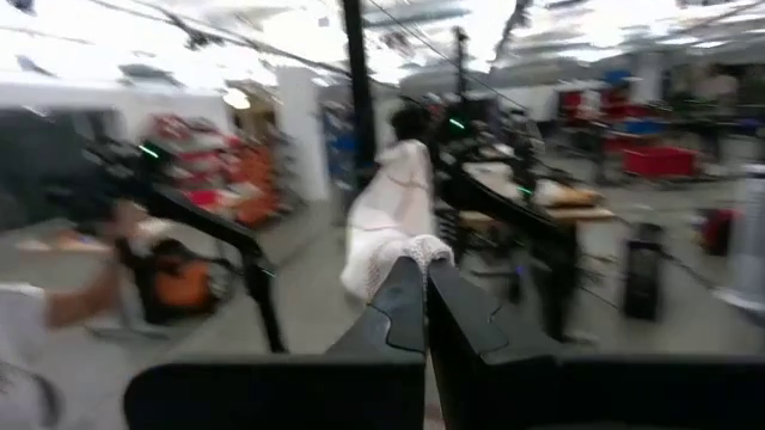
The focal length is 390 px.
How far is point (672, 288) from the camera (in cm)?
277.3
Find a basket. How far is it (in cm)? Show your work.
Pixel: (652, 161)
Endpoints: (659, 147), (659, 177)
Size in pixels = 177 − 147 = 30 px
True size ≈ 30.0 cm
Depth = focal length × true size ÷ size in pixels = 390 × 30.0 ÷ 30 = 390.0 cm
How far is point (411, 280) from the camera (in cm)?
8.8
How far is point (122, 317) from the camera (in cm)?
279.3
